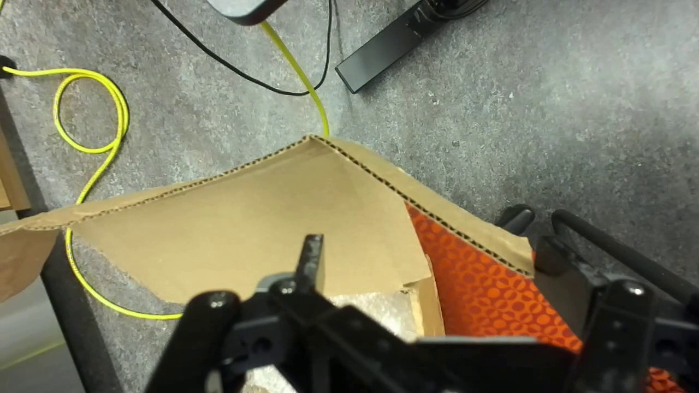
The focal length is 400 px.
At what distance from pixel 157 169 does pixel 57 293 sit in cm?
49.0

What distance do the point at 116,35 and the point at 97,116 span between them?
215mm

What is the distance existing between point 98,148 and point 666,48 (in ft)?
4.410

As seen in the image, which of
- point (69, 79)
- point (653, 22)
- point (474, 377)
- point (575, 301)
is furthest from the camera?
point (69, 79)

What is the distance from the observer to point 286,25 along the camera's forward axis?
0.933 metres

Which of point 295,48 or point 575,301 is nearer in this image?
point 575,301

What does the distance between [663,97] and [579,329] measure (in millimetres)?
908

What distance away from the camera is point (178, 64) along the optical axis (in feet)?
3.281

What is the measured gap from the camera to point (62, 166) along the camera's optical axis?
110.0cm

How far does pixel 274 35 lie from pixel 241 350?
0.570 meters

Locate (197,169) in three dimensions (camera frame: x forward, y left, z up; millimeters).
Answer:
(1040, 397, 72)

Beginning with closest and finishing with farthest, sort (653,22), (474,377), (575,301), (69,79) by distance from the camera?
(474,377)
(575,301)
(653,22)
(69,79)

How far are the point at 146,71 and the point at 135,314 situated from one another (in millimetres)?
651

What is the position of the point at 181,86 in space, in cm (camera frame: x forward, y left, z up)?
(100.9, 42.7, 27.9)

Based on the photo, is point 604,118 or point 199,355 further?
point 604,118

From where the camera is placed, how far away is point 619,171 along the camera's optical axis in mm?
834

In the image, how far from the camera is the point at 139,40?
101.1 cm

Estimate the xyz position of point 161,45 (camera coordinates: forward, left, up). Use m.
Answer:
(1.001, 0.473, 0.380)

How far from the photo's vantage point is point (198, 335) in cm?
9.5

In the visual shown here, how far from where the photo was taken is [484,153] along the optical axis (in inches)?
34.92

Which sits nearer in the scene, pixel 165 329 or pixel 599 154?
pixel 599 154

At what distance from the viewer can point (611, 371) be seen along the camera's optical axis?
2.96 inches

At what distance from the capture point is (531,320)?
1.346ft
